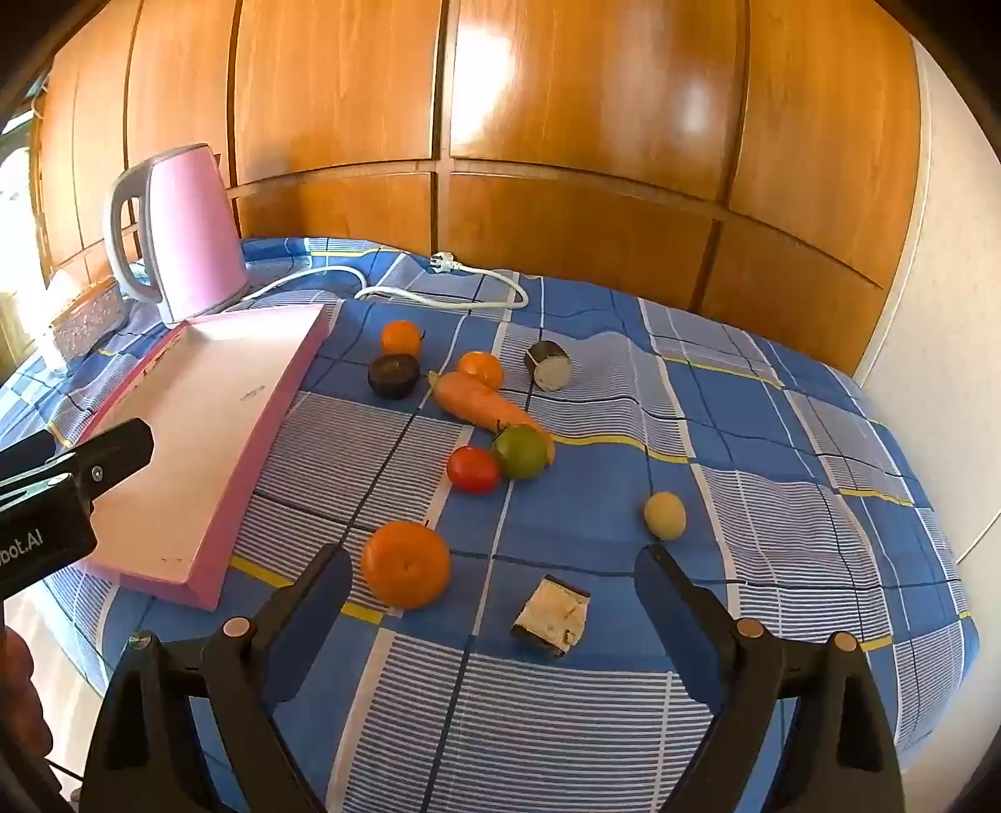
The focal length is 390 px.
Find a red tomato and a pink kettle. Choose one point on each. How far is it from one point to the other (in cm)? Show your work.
Red tomato: pixel (470, 469), depth: about 21.4 cm
Pink kettle: pixel (189, 241), depth: about 31.2 cm
Offset in the image plane: about 43.7 cm
Depth offset = 31.2 - 21.4 = 9.8 cm
Straight-line distance = sqrt(offset in the image plane^2 + depth offset^2) = sqrt(43.7^2 + 9.8^2) = 44.8 cm
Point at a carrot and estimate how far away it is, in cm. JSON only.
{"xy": [460, 393], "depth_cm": 26.0}
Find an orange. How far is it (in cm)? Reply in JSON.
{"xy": [405, 560], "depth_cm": 15.3}
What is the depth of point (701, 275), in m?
0.454
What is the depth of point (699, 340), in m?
0.407
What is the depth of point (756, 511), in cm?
22.1
